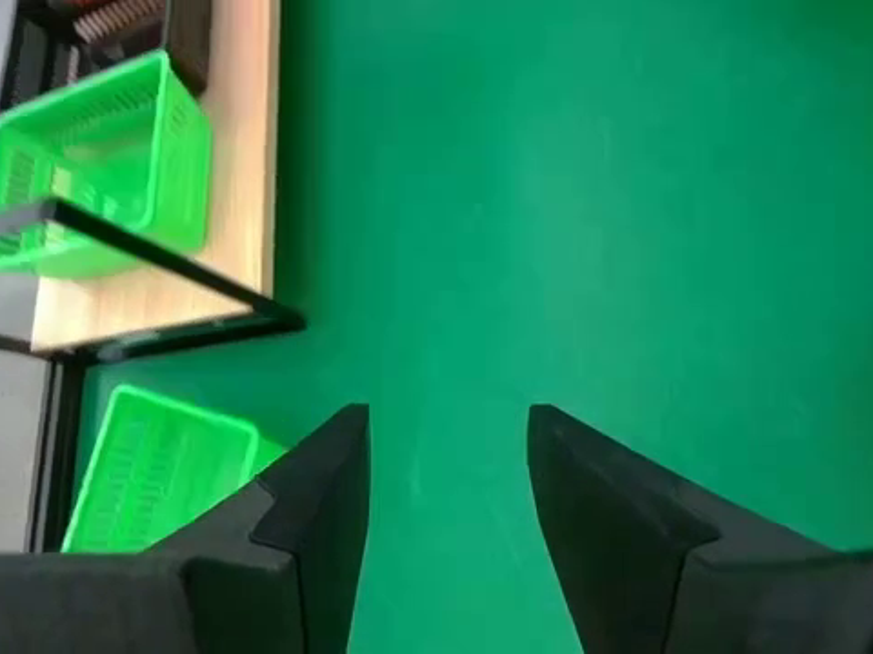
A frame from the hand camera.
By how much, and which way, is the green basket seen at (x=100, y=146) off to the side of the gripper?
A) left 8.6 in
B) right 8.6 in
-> A
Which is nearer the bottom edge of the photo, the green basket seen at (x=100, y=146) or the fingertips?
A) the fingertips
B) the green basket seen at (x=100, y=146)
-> A
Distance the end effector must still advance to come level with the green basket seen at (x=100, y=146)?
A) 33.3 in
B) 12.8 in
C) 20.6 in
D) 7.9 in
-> B
